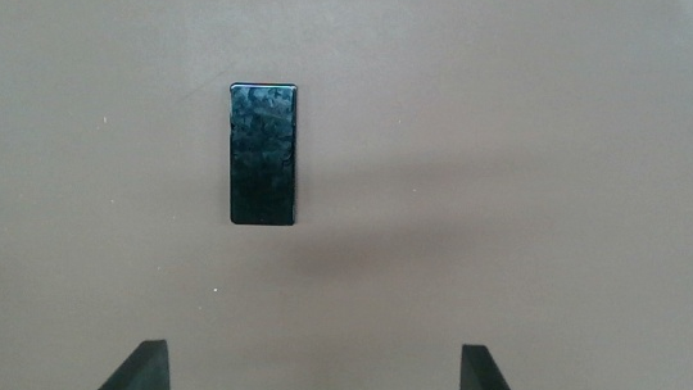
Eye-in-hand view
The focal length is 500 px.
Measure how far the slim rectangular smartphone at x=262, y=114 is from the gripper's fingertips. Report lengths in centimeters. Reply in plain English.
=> Distance is 40.7cm.
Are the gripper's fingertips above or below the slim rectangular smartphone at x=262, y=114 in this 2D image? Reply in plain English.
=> The gripper's fingertips appear below the slim rectangular smartphone at x=262, y=114 in the 2D image.
